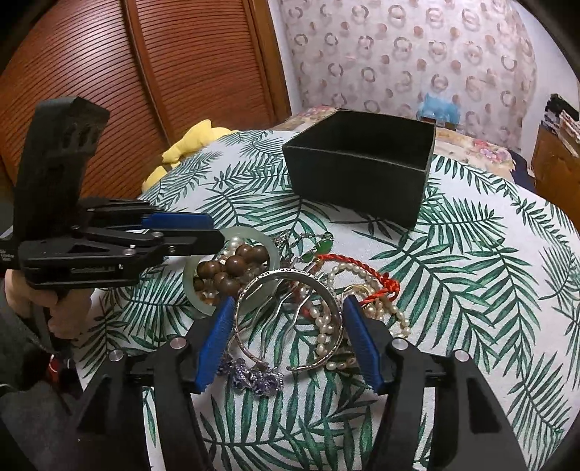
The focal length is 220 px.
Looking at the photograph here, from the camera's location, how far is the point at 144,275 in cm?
19.8

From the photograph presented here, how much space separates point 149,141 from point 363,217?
979 mm

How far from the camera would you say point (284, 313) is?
14.5cm

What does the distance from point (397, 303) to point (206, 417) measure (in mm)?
145

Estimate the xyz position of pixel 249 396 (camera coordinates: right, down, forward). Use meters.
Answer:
(-0.023, 0.092, 0.110)

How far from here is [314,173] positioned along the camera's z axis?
0.19 meters

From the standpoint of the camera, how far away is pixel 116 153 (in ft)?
2.15

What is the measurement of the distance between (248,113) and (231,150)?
0.95 metres

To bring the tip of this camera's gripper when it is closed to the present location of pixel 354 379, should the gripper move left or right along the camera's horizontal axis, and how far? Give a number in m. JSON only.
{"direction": "right", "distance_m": 0.037}

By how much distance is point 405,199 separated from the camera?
0.501 feet

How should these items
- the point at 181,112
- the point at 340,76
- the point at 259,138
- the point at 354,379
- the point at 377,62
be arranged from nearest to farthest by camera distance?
the point at 354,379 → the point at 259,138 → the point at 181,112 → the point at 377,62 → the point at 340,76

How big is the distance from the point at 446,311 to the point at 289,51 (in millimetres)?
2477

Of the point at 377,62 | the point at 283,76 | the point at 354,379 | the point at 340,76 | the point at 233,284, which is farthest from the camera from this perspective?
the point at 283,76

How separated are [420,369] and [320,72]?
2339mm

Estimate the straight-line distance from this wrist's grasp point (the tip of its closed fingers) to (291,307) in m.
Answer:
0.02

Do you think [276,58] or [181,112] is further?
[276,58]

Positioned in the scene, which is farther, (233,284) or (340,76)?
(340,76)

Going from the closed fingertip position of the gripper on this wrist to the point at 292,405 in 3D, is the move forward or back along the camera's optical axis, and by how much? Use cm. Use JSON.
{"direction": "back", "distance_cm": 2.6}

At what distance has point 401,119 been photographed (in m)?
0.20

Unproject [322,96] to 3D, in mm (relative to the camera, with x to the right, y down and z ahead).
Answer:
(333, -1473, 1854)

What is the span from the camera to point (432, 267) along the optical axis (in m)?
0.14

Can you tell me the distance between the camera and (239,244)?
0.16 m

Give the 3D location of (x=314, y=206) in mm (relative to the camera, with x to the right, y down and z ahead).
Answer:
(25, -37, 213)

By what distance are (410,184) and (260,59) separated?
4.527ft

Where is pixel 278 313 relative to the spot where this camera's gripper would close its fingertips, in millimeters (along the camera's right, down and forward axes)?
(-8, 10, 17)

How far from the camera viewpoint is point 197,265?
156 mm
